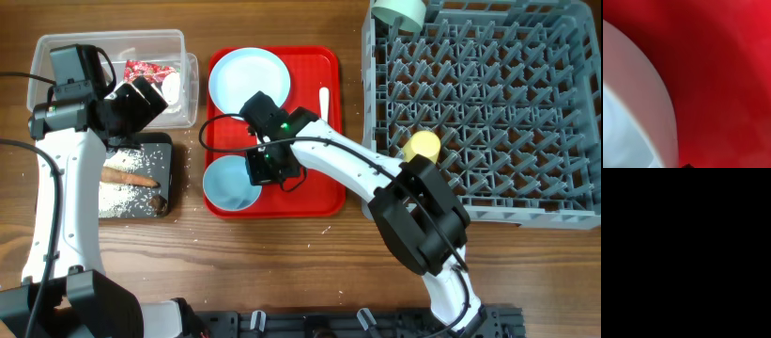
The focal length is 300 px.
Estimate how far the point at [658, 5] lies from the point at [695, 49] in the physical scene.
approx 20 mm
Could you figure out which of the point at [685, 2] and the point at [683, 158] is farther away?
The point at [683, 158] is further away.
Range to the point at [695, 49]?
I'd estimate 106 mm.
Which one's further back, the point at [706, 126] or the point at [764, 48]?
The point at [706, 126] is farther.
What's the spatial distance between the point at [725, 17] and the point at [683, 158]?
Around 63 mm.
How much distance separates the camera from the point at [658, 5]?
Maybe 104 mm.
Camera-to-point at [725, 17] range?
Approximately 96 mm.
